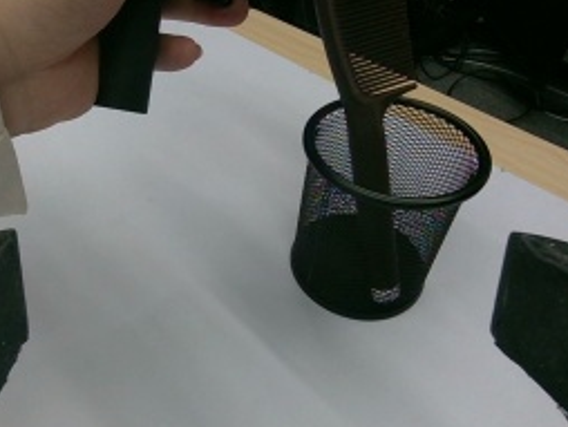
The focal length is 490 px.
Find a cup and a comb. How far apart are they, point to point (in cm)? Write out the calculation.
Cup: pixel (379, 217), depth ≈ 22.5 cm
Comb: pixel (363, 72), depth ≈ 21.0 cm
Difference across the image ≈ 6.4 cm
Depth difference = 22.5 − 21.0 = 1.5 cm
Distance = √(difference across the image² + depth difference²) = √(6.4² + 1.5²) = 6.6 cm
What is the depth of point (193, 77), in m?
0.48
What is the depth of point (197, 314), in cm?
28.7
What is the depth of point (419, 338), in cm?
27.4
